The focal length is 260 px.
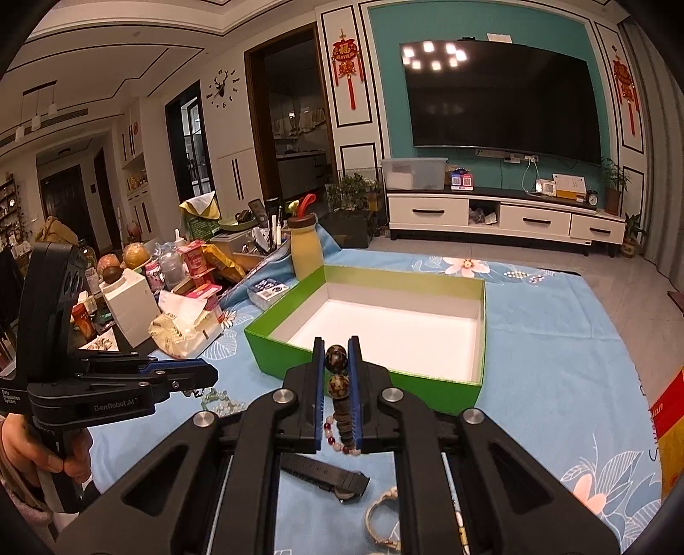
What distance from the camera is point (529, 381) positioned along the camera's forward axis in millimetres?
246

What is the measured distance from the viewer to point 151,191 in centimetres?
286.6

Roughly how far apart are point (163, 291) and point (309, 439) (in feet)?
1.545

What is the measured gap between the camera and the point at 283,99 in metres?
3.575

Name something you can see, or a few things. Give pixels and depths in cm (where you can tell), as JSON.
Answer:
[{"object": "dark bead bracelet", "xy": [338, 384]}, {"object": "red bag", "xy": [671, 427]}, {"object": "black watch", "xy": [325, 474], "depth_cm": 17.8}]

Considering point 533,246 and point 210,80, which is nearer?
point 533,246

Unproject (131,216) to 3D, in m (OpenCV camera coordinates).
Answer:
(-3.504, -1.034, 3.352)

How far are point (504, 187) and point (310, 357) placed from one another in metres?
2.162

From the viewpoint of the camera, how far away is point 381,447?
0.207 feet

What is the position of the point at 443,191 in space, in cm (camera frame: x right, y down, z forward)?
(74.5, -61.6, 169.8)

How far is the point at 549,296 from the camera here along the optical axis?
1.272ft

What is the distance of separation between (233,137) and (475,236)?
2.665 m

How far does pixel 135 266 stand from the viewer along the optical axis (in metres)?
0.636

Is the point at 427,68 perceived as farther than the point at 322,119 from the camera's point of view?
No

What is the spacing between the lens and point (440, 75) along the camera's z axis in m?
1.479

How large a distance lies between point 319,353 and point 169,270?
2.189 ft

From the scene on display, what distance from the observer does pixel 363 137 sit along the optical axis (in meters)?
2.011

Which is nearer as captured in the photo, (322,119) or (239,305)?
(239,305)
